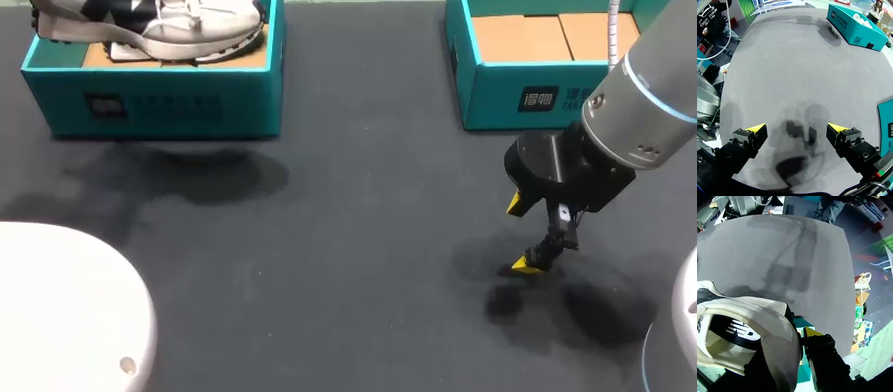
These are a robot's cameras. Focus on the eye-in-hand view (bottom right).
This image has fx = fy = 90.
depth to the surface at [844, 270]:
19.5 in
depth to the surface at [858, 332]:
45.2 in
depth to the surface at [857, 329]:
38.3 in
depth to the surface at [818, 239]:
18.4 in
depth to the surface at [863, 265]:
62.8 in
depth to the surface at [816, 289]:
17.6 in
